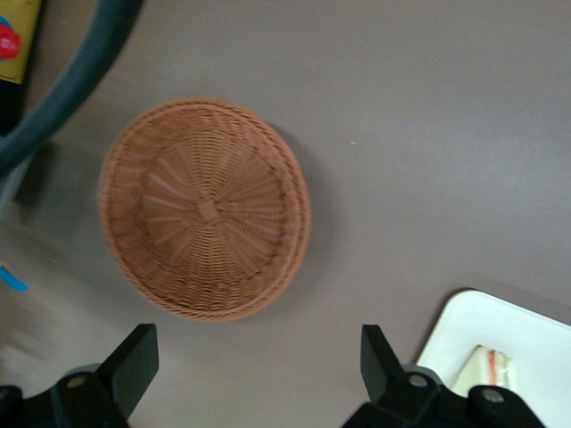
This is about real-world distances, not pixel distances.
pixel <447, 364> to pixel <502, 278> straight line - 13.7 centimetres
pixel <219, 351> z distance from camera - 53.9 centimetres
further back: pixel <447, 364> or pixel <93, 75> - pixel <447, 364>
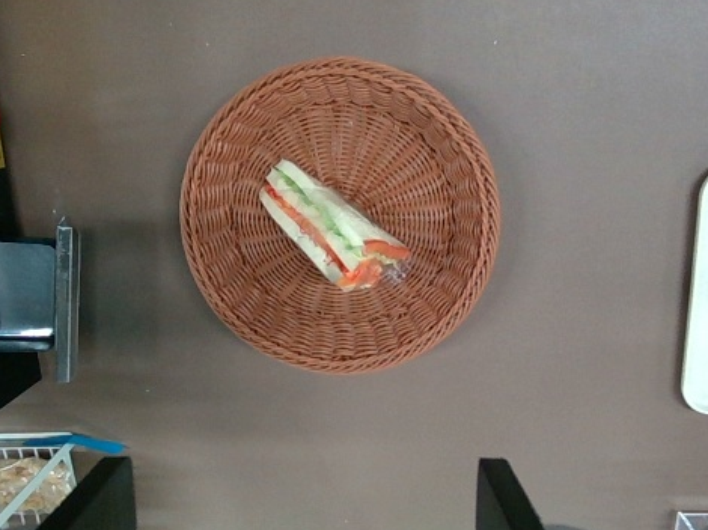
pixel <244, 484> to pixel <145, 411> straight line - 14.5 centimetres
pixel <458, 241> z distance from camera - 55.9 centimetres
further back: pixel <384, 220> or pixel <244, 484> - pixel <244, 484>
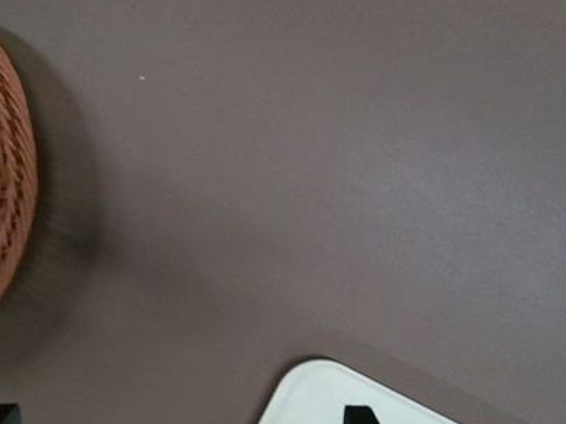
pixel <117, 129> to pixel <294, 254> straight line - 15.9 centimetres
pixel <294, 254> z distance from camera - 39.4 centimetres
